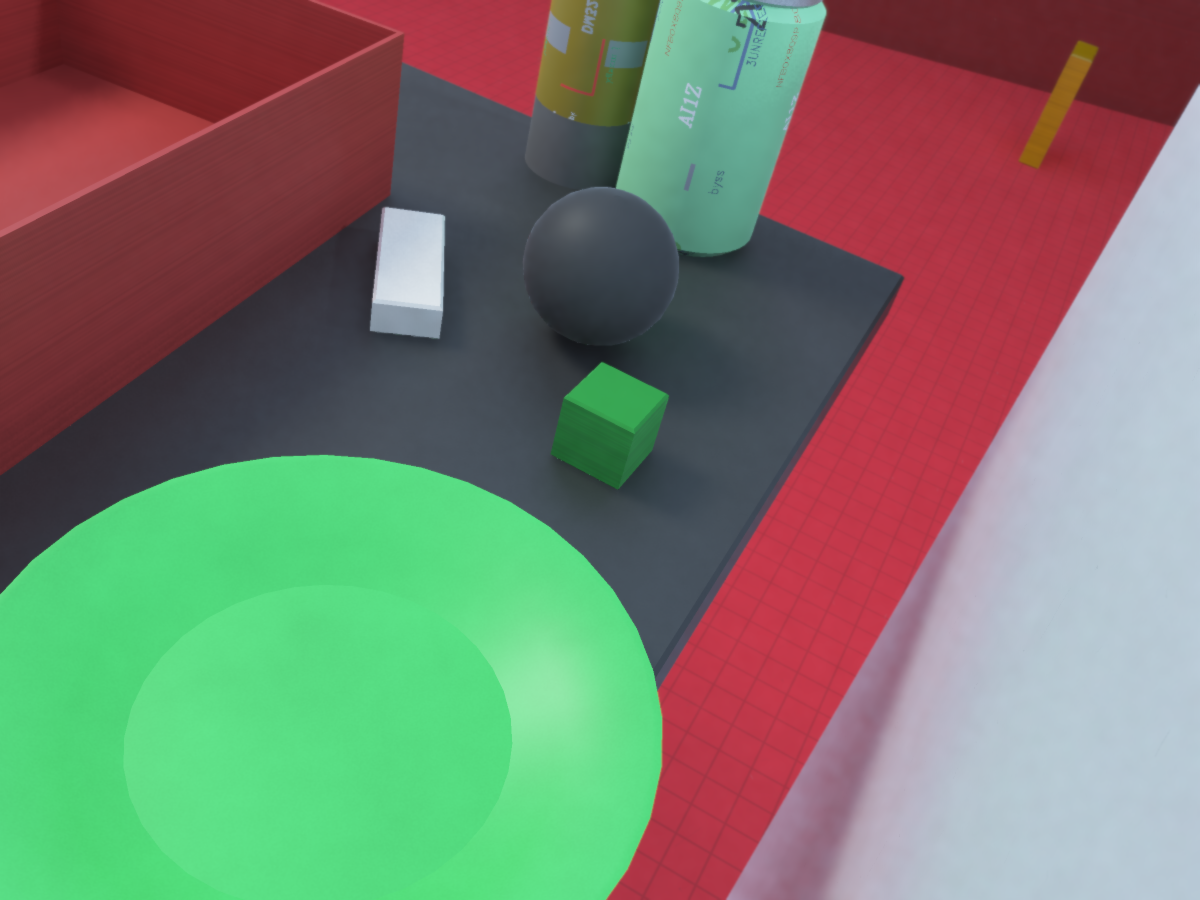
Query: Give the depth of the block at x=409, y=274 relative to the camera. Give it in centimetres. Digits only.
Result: 48.7
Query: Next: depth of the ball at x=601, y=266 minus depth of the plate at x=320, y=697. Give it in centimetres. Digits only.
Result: 12.8
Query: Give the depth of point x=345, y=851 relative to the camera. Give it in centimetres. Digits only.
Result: 29.3
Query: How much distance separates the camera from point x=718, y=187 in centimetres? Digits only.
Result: 55.7
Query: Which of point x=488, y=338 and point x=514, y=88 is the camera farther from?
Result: point x=514, y=88
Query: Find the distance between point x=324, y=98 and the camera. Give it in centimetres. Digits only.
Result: 47.3
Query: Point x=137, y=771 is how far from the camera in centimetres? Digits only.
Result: 29.8
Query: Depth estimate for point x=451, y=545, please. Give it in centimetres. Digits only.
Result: 37.2
